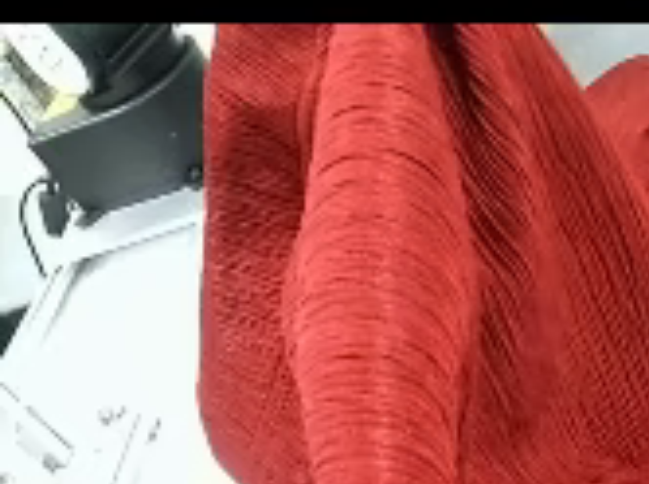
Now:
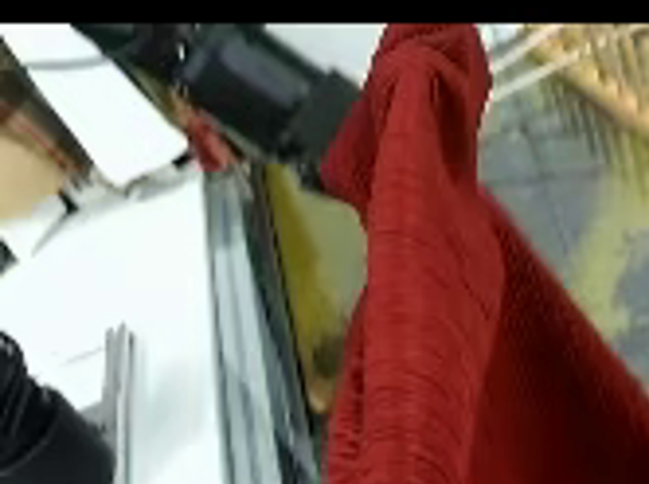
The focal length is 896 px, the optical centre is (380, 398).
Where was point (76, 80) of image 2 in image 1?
out of view
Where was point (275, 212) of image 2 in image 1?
out of view
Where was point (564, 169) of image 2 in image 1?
out of view
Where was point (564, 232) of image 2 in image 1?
out of view
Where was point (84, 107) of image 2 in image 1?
out of view
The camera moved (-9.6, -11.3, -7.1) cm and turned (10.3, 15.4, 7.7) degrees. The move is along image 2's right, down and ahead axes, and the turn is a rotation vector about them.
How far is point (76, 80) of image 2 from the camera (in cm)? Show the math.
In image 1: out of view, so can't triangulate
Depth by eye ≈ 100.8 cm
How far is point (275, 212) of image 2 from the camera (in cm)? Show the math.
In image 1: out of view, so can't triangulate
Depth by eye ≈ 105.8 cm
